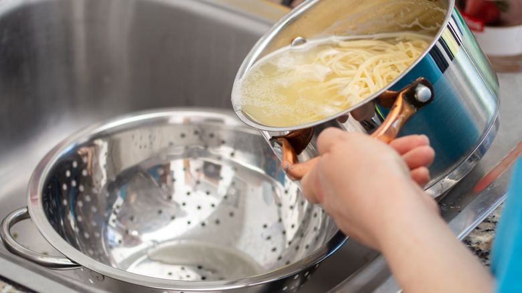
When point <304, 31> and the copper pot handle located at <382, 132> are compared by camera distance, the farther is point <304, 31>.
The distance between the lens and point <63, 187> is 72.5 cm.
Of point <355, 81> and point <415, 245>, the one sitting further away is point <355, 81>.
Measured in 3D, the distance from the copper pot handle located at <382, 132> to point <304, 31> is 19.6 cm.
